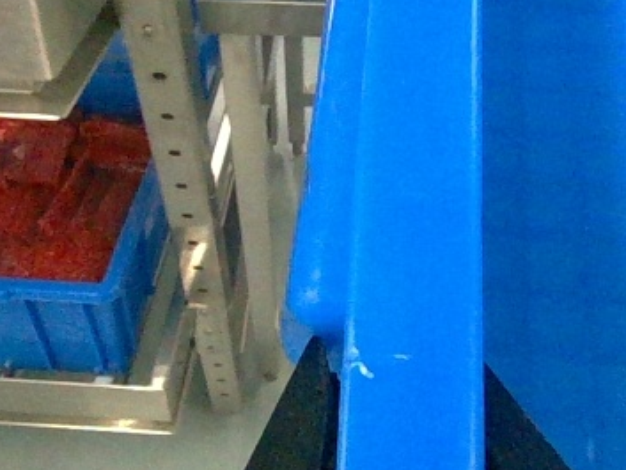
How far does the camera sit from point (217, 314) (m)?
0.965 meters
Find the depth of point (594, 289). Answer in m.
0.249 meters
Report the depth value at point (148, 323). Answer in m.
0.935 meters
